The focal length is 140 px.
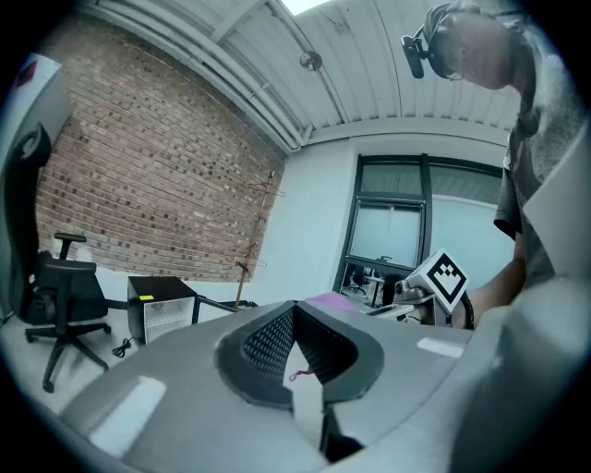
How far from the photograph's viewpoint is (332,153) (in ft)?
5.770

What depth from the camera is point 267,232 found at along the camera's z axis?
6.856 feet

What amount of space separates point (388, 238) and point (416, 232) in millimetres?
345

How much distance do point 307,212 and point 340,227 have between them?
477 mm

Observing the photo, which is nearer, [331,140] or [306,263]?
[306,263]

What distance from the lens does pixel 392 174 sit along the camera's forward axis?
1.576 m

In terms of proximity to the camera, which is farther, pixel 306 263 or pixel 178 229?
pixel 306 263

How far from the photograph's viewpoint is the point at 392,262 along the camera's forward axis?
4.468 ft

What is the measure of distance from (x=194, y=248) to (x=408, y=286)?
1.661 meters

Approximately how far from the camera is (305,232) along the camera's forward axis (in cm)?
169.4

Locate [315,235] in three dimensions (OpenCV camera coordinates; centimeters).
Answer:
(23.8, 1.0, 161.5)

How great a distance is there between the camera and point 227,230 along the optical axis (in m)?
1.578

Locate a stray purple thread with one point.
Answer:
(297, 373)

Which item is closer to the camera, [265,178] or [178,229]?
[178,229]

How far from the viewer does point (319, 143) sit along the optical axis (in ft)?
6.362

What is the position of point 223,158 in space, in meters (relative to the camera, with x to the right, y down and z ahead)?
(-0.812, -0.858, 1.363)

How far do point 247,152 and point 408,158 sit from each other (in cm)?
214.9

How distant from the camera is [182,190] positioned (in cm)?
109.8
